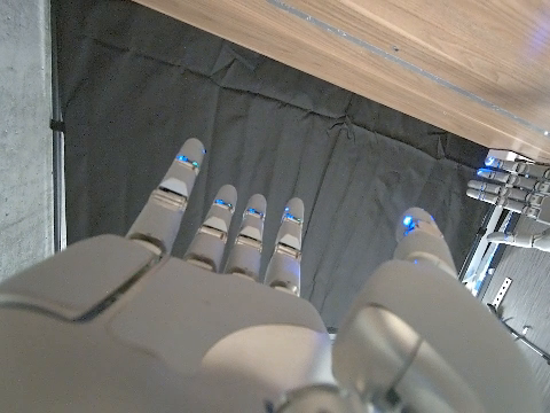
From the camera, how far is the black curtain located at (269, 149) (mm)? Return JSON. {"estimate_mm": 812}
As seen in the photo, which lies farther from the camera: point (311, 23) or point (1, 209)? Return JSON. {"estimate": "point (1, 209)"}
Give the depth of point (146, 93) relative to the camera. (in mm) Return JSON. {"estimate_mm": 706}
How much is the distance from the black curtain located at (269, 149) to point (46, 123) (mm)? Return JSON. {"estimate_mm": 582}
